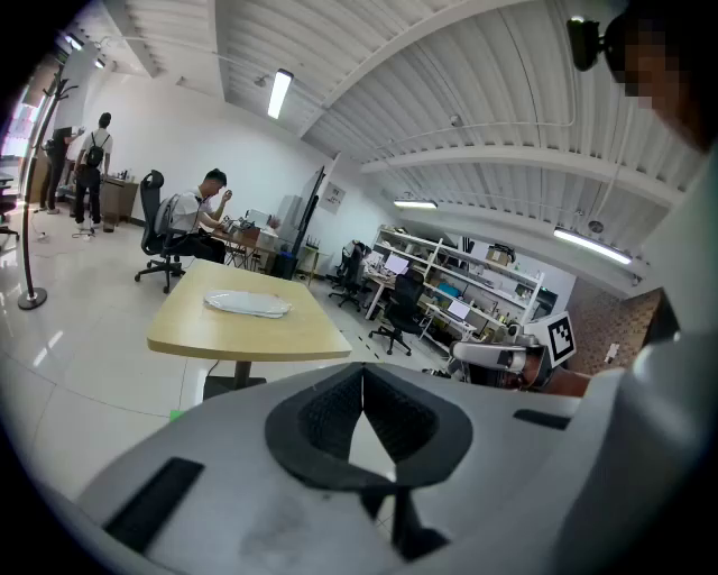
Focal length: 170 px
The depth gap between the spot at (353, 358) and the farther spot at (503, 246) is 0.67 m.
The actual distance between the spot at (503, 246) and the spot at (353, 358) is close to 3.06 m.
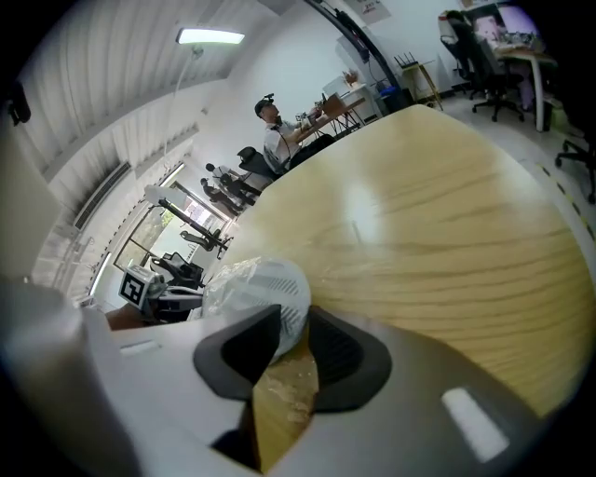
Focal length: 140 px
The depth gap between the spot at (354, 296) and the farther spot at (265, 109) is 1.02 m.
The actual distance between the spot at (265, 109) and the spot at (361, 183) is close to 1.60 m.
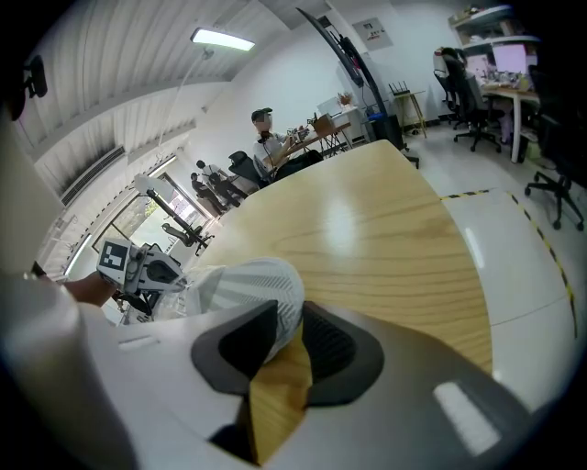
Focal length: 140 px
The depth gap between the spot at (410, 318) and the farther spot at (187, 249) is 3.38 m.
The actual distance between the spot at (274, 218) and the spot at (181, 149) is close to 6.02 m.
